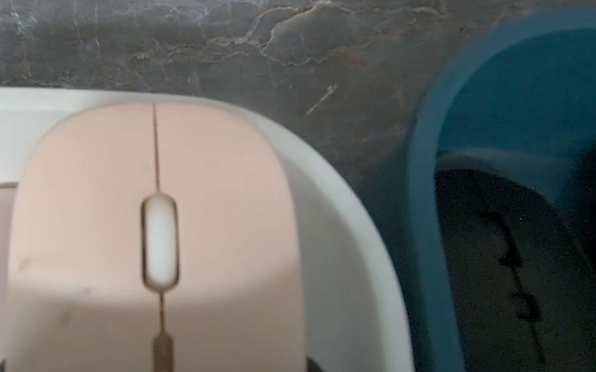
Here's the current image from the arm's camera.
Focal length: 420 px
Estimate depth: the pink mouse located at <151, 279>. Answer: approximately 3.0 in
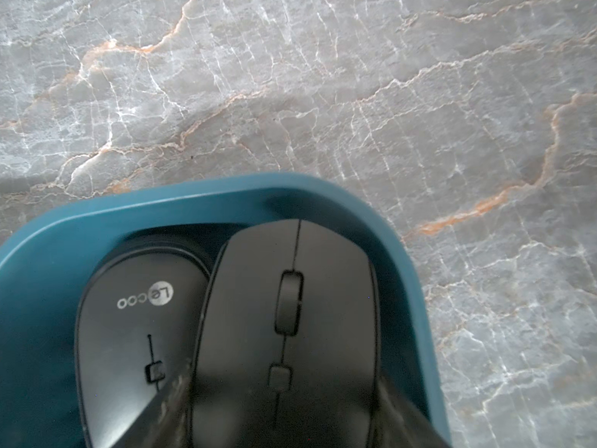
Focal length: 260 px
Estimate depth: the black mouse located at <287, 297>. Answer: approximately 3.0 in
